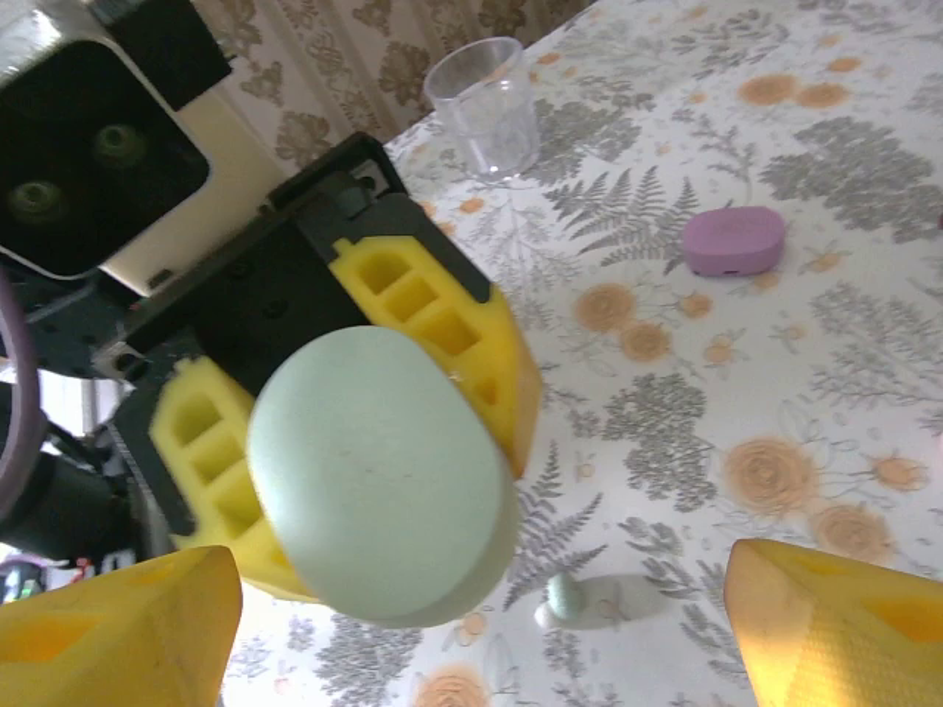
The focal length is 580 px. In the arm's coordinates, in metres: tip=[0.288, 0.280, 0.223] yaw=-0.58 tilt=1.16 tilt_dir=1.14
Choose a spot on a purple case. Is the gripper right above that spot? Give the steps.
Purple case: pixel (725, 242)
Where the gripper would land: (483, 572)
Gap right in the picture ≈ 0.101 m
Gap up in the picture ≈ 0.240 m
Picture right, in the arm's axes = (cos(yaw), sin(yaw)) = (cos(-0.58), sin(-0.58)) = (0.836, -0.548)
Picture up, in the arm's axes = (-sin(yaw), cos(yaw)) = (0.548, 0.836)
Move = gap right × picture right + gap up × picture up = 0.101 × (0.836, -0.548) + 0.240 × (0.548, 0.836) = (0.216, 0.145) m
New position = tip + move = (0.288, 0.280) + (0.216, 0.145) = (0.504, 0.425) m
Length of the move = √(0.216² + 0.145²) = 0.260 m
Lined up (within 0.02 m)? 0.260 ≥ 0.02, so no
